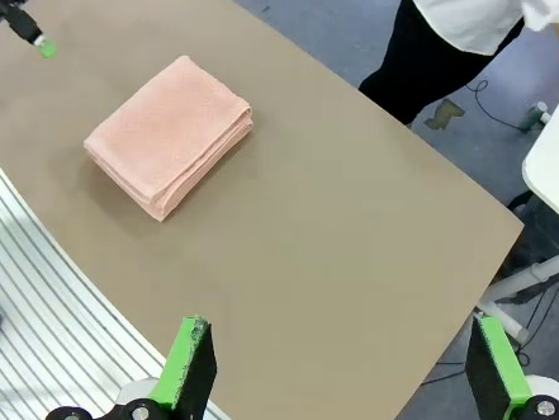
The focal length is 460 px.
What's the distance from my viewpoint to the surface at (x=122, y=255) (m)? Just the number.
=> 0.734
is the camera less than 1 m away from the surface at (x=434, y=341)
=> yep
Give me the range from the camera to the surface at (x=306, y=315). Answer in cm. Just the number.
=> 71.4
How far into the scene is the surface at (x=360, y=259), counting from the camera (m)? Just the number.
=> 0.749
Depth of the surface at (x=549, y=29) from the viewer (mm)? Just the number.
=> 2171
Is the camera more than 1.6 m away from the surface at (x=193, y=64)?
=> nope
